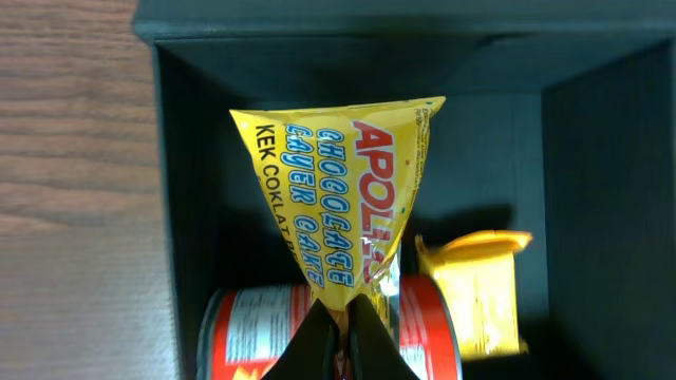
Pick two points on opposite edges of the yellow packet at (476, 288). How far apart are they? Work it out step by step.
Physical size: about 6.4 cm
Edge pixels: (472, 234), (481, 357)
Size in pixels = sqrt((481 - 472)^2 + (357 - 234)^2) = 123 px
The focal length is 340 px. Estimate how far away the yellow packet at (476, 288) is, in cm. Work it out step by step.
Distance from the camera = focal length * physical size / size in pixels = 340 * 6.4 / 123 = 17.7 cm
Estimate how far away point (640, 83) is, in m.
0.14
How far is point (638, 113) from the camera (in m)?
0.15
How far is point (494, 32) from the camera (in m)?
0.12
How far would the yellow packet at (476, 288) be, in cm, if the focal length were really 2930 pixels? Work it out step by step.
Distance from the camera = focal length * physical size / size in pixels = 2930 * 6.4 / 123 = 152.5 cm
